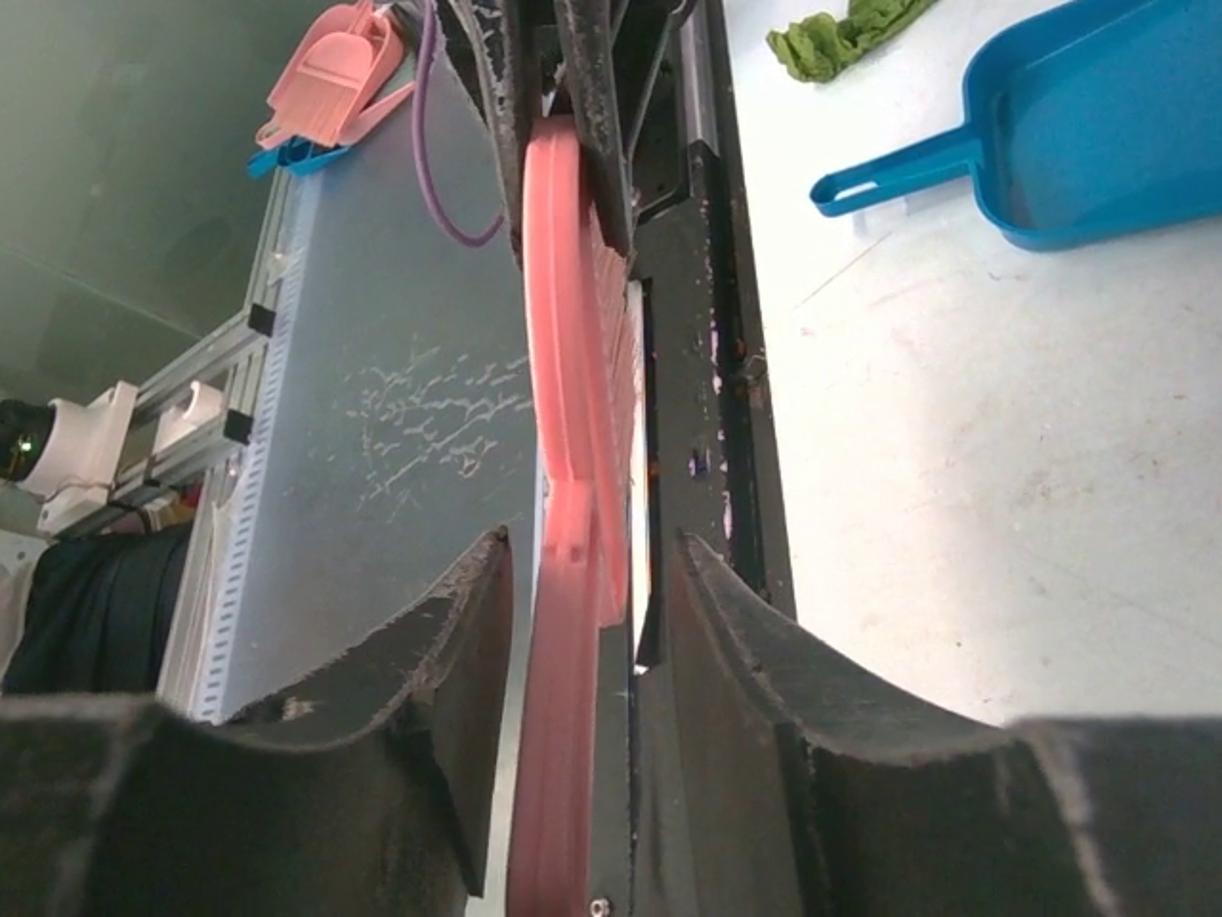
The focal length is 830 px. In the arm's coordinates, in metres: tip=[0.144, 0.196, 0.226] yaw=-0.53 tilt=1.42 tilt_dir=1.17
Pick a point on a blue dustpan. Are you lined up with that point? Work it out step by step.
Blue dustpan: at (1140, 128)
Going straight down, the gripper lands at: (590, 552)
Error right in the picture ≈ 0.116 m
Error up in the picture ≈ 0.221 m
Picture right, in the arm's axes = (cos(yaw), sin(yaw)) = (cos(-0.53), sin(-0.53)) = (0.863, -0.506)
Picture up, in the arm's axes = (-sin(yaw), cos(yaw)) = (0.506, 0.863)
Move = error right × picture right + error up × picture up = 0.116 × (0.863, -0.506) + 0.221 × (0.506, 0.863) = (0.212, 0.132) m
Goal = tip + move = (0.144, 0.196) + (0.212, 0.132) = (0.356, 0.328) m
Length of the move = √(0.212² + 0.132²) = 0.250 m
Lined up (within 0.02 m)? 0.250 ≥ 0.02, so no
